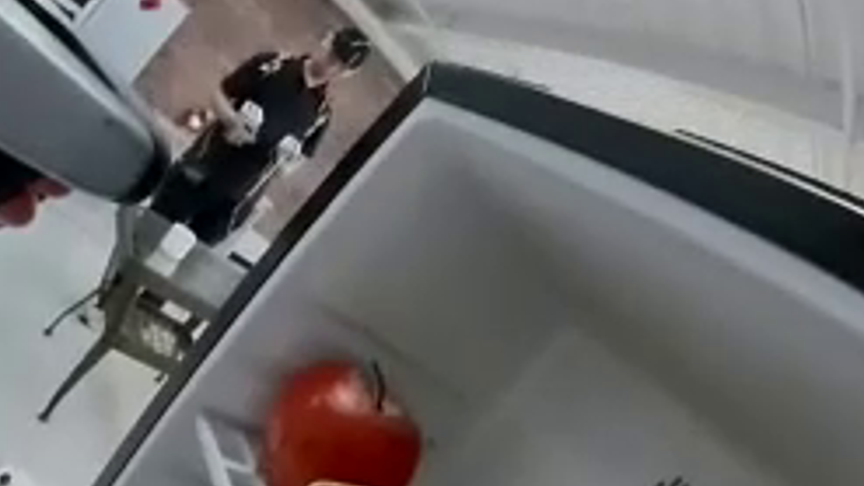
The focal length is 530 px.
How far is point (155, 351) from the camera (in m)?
1.70
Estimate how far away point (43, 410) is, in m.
1.46
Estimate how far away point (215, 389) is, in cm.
26.2
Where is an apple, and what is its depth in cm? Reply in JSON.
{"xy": [341, 428], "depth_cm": 24.2}
